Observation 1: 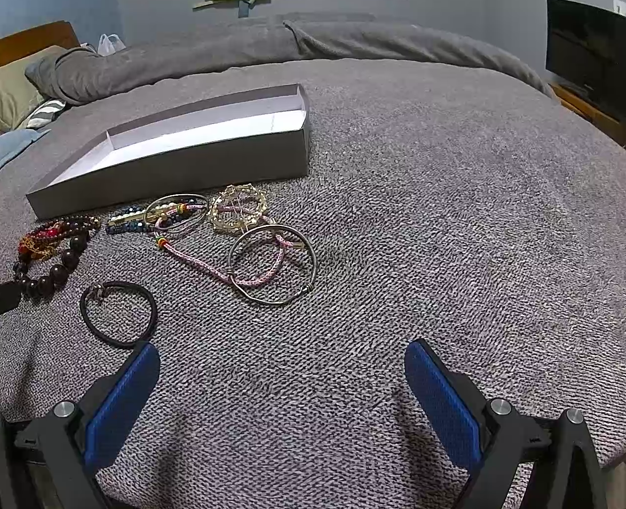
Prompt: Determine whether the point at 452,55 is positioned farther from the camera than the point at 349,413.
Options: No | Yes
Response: Yes

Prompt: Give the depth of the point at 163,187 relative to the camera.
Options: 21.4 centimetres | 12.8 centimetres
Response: 21.4 centimetres

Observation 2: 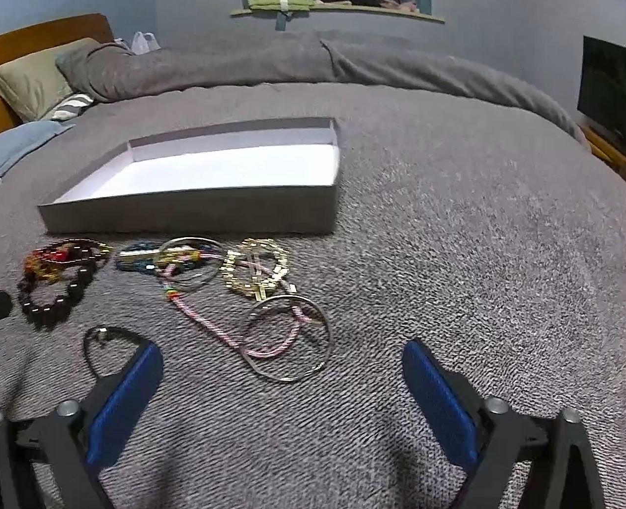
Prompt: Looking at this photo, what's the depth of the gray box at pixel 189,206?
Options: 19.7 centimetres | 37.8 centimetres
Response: 19.7 centimetres

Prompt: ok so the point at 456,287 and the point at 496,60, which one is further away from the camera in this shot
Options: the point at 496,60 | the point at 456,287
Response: the point at 496,60

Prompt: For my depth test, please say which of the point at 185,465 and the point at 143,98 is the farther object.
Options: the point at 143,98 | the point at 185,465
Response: the point at 143,98

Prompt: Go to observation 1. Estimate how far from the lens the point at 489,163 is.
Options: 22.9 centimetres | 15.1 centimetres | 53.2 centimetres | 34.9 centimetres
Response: 22.9 centimetres

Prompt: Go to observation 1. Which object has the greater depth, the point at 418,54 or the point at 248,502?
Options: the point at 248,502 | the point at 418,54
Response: the point at 418,54

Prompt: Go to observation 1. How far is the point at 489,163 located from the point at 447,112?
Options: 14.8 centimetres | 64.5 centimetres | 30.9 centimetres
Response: 14.8 centimetres

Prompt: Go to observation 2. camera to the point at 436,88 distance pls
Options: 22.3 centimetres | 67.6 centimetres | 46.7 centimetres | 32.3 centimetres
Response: 67.6 centimetres

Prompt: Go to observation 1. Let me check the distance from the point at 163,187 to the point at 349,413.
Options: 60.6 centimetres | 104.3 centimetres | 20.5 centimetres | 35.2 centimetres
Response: 20.5 centimetres

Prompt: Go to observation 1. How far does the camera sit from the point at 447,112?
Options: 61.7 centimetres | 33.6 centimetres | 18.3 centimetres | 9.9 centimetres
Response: 33.6 centimetres

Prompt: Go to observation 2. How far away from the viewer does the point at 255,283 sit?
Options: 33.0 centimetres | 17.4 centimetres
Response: 17.4 centimetres

